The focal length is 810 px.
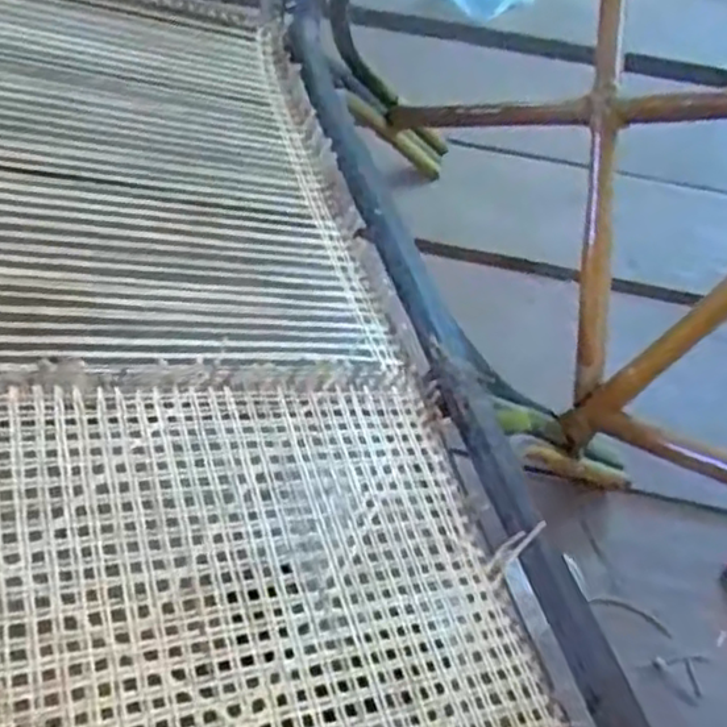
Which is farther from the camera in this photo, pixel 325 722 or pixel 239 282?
pixel 239 282

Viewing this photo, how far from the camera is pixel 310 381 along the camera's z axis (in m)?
0.621

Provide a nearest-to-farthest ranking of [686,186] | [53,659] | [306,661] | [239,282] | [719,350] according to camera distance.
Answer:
[53,659]
[306,661]
[239,282]
[719,350]
[686,186]

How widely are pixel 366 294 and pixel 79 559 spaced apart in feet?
1.158

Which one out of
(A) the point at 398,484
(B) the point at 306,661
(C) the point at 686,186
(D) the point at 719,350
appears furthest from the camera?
(C) the point at 686,186

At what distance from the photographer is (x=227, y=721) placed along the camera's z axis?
0.436 metres

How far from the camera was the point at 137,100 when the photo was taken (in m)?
0.763

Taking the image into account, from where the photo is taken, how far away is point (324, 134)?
0.822 metres

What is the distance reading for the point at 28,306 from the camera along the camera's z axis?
0.565 m

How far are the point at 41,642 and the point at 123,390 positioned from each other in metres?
0.172

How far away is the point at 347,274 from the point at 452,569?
0.945ft

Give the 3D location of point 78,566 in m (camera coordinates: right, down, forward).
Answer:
(-0.159, 0.113, 0.457)

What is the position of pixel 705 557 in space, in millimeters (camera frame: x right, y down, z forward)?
(382, 217, 915)

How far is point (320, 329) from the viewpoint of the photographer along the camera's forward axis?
0.675 m

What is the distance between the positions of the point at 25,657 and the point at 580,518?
0.667 m

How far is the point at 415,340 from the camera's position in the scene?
0.696 meters

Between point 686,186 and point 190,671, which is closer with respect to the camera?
point 190,671

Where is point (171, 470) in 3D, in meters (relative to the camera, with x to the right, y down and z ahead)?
(-0.122, 0.068, 0.521)

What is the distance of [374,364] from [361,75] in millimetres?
557

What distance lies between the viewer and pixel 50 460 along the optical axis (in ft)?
1.612

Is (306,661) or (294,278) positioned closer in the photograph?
(306,661)

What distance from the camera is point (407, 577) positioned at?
544mm

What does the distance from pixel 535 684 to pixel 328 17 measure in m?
0.812
